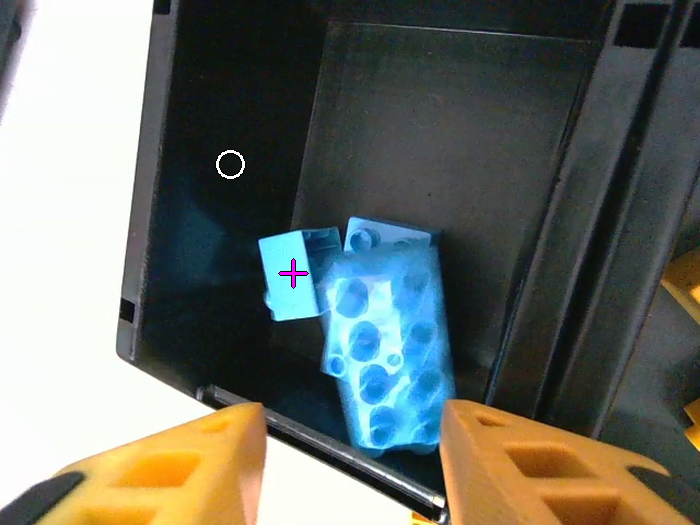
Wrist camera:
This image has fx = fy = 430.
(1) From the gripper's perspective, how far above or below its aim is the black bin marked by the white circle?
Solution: up: 3.7 centimeters
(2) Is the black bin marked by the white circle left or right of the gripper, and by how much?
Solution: left: 4.2 centimeters
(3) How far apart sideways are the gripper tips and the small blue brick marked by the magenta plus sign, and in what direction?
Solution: left: 2.1 centimeters
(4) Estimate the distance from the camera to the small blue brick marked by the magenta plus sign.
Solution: approximately 15.7 centimeters
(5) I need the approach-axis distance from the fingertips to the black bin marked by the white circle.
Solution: approximately 8.2 centimeters
